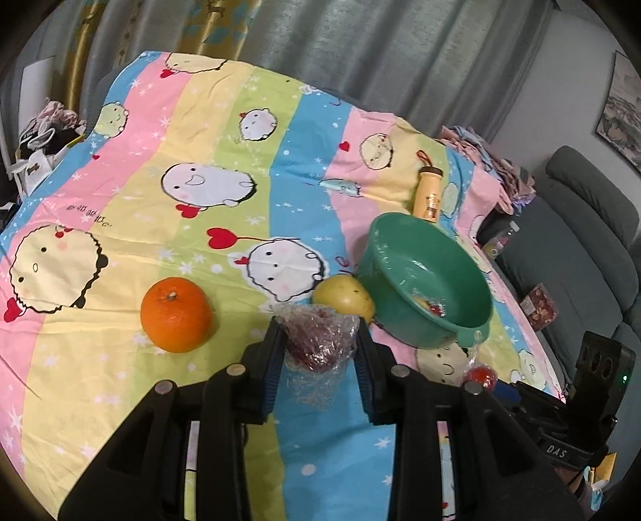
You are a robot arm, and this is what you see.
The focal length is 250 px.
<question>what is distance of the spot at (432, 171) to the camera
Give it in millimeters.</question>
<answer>542 mm or so.</answer>
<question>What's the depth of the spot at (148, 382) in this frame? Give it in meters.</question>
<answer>Roughly 0.144 m from the viewpoint.</answer>
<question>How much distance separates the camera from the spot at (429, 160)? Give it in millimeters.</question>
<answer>Roughly 560 mm from the viewpoint.</answer>
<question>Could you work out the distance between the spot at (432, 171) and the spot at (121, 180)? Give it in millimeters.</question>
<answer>Roughly 659 mm.</answer>
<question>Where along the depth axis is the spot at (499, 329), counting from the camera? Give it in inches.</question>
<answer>15.4 in.</answer>
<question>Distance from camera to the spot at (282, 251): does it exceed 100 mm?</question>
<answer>Yes</answer>
